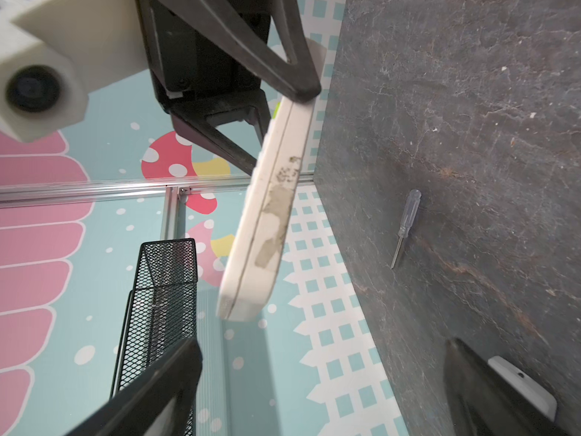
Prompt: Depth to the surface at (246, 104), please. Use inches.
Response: Maybe 7.1in.

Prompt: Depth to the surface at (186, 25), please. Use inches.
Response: Maybe 5.3in.

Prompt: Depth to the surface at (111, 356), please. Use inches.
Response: Maybe 21.3in.

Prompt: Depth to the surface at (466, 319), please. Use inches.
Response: Maybe 11.2in.

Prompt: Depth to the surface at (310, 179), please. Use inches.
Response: Maybe 34.0in.

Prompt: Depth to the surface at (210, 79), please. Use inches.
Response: Maybe 6.6in.

